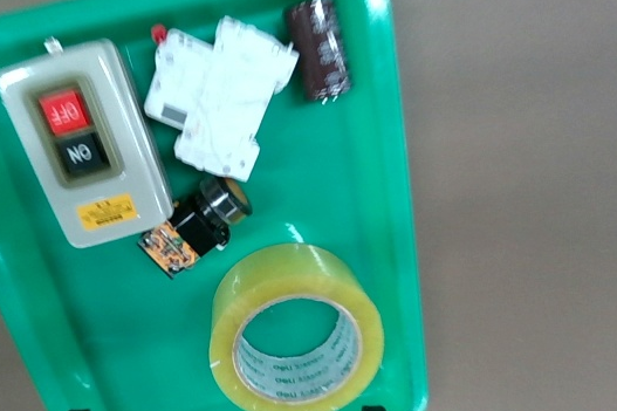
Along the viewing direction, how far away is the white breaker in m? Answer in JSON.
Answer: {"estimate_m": 0.24}
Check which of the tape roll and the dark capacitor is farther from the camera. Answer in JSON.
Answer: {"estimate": "tape roll"}
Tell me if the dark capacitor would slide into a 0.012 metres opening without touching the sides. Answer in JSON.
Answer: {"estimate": false}
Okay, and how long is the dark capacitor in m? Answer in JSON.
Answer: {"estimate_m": 0.05}
